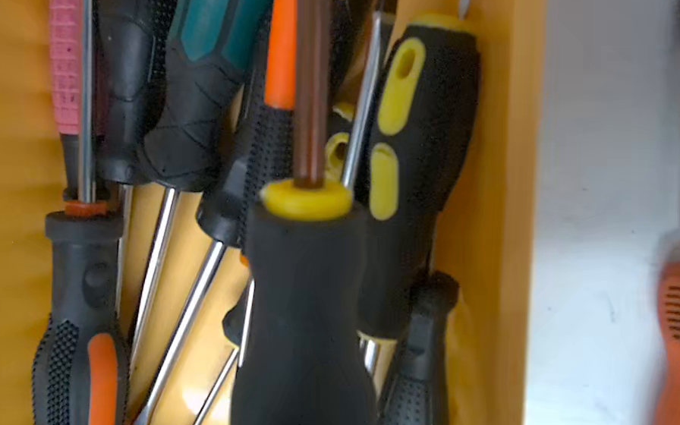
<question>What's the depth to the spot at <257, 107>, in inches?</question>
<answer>Estimated at 5.8 inches.</answer>
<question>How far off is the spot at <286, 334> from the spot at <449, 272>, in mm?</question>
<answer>That's roughly 83 millimeters.</answer>
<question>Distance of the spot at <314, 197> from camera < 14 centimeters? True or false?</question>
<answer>true</answer>
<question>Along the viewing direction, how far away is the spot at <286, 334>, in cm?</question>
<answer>Close to 7.3 centimeters.</answer>
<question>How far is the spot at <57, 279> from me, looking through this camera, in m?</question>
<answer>Depth: 0.159 meters.</answer>
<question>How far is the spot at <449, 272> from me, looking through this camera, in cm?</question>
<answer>Around 14.7 centimeters.</answer>
